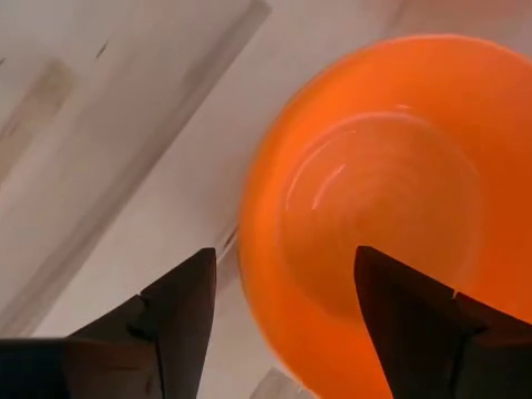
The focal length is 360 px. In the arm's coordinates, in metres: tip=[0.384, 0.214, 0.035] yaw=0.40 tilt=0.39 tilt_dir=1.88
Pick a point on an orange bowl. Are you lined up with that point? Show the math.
Orange bowl: pixel (430, 161)
Going straight down, the gripper lands at: (278, 249)
Gap right in the image ≈ 0.064 m
Gap up in the image ≈ 0.037 m
Image right, in the arm's axes = (cos(yaw), sin(yaw)) = (cos(0.40), sin(0.40)) = (0.921, 0.389)
Image up, in the arm's axes = (-sin(yaw), cos(yaw)) = (-0.389, 0.921)
Move = gap right · image right + gap up · image up = 0.064 · (0.921, 0.389) + 0.037 · (-0.389, 0.921) = (0.045, 0.059) m
Target = tip + move = (0.384, 0.214) + (0.045, 0.059) = (0.429, 0.273) m
Distance to move = √(0.045² + 0.059²) = 0.074 m
Lined up (within 0.02 m)? 0.074 ≥ 0.02, so no
